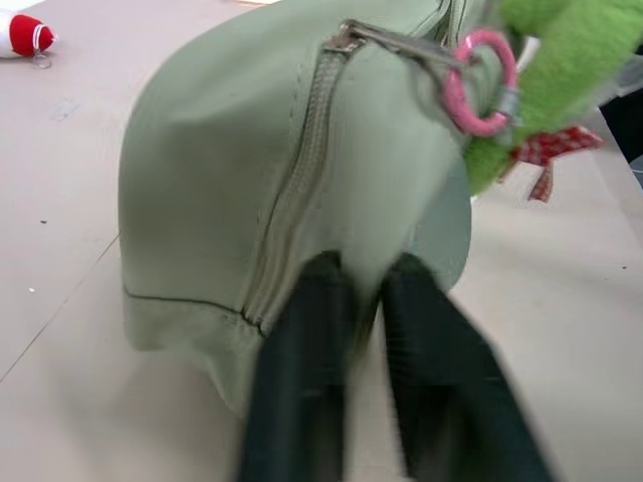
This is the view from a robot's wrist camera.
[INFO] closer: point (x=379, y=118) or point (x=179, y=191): Point (x=379, y=118)
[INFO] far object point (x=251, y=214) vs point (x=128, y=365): Point (x=128, y=365)
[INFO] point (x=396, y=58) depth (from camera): 8.7 cm
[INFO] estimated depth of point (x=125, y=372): 20.8 cm
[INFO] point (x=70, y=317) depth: 22.9 cm
